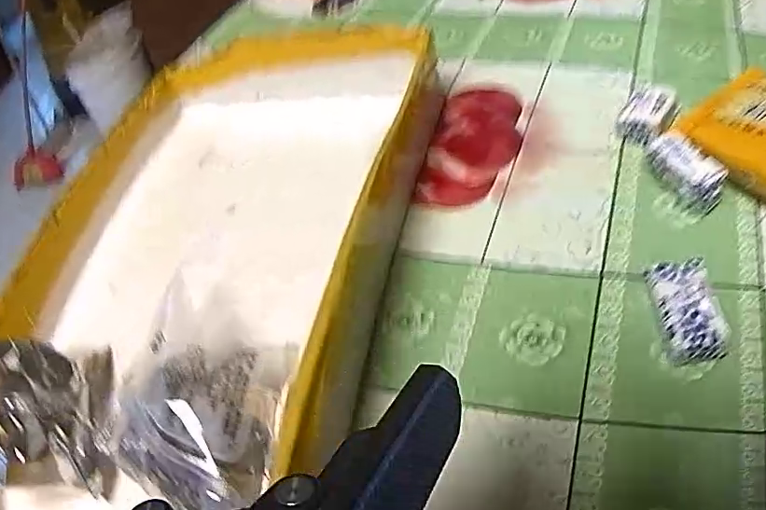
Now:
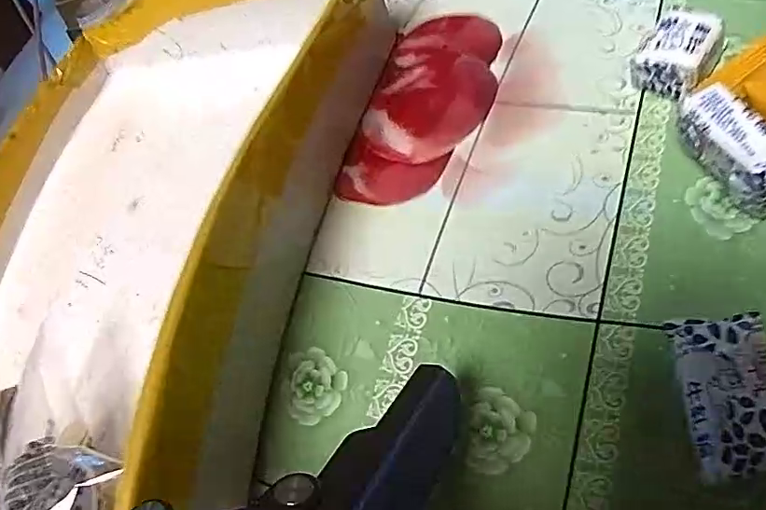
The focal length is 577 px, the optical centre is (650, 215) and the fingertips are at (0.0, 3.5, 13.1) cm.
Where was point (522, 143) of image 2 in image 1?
[543, 171]
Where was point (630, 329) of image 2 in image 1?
[622, 278]
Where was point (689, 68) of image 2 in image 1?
[654, 124]
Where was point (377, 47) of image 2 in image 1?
[434, 105]
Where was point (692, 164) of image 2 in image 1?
[658, 183]
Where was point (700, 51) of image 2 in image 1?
[661, 112]
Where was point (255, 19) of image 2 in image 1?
[335, 76]
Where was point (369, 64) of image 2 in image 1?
[430, 117]
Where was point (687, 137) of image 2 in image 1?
[653, 166]
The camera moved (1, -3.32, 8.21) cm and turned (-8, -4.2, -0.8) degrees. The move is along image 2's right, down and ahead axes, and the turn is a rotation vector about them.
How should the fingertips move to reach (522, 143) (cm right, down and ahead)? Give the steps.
Same point in image 1: (543, 171)
Lens distortion: small
Corrected for the turn = (543, 171) rotated by (8, 4.2, 0.8) degrees = (586, 88)
Shift in x = 586 − 522 = 64 px
Pixels from centre = 586 − 650 = -64 px
Depth = (focal length × move right − pixels from centre × move ahead) ÷ shift = (577 × 1 − (-64) × 8.21) ÷ 64 = (577 − (-525.44)) ÷ 64 = 1102.44 ÷ 64 = 17.2 cm
Right of the camera = (x − centre x) × depth ÷ focal length = (522 − 650) × 17.2 ÷ 577 = -3.8 cm
Down from the camera = (y − centre y) × depth ÷ focal length = (143 − 215) × 17.2 ÷ 577 = -2.1 cm
Offset = (right, down, depth) − fingertips = (-3.8, -2.1, 17.2) − (0.0, 3.5, 13.1) = (-3.8, -5.6, 4.1) cm
Would closing now pinch that exact spot? no
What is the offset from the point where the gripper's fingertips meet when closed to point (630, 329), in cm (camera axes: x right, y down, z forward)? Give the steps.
Same point in image 1: (622, 278)
Lens distortion: small
Corrected for the turn = (622, 278) rotated by (8, 4.2, 0.8) degrees = (664, 197)
Shift in y = 197 − 329 = -132 px
Pixels from centre = 197 − 215 = -18 px
Depth = (focal length × move down − pixels from centre × move ahead) ÷ shift = (577 × (-3.32) − (-18) × 8.21) ÷ (-132) = (-1915.64 − (-147.78)) ÷ (-132) = -1767.86 ÷ (-132) = 13.4 cm
Right of the camera = (x − centre x) × depth ÷ focal length = (630 − 650) × 13.4 ÷ 577 = -0.5 cm
Down from the camera = (y − centre y) × depth ÷ focal length = (329 − 215) × 13.4 ÷ 577 = 2.6 cm
Offset = (right, down, depth) − fingertips = (-0.5, 2.6, 13.4) − (0.0, 3.5, 13.1) = (-0.5, -0.9, 0.3) cm
Would closing now pinch that exact spot? maybe
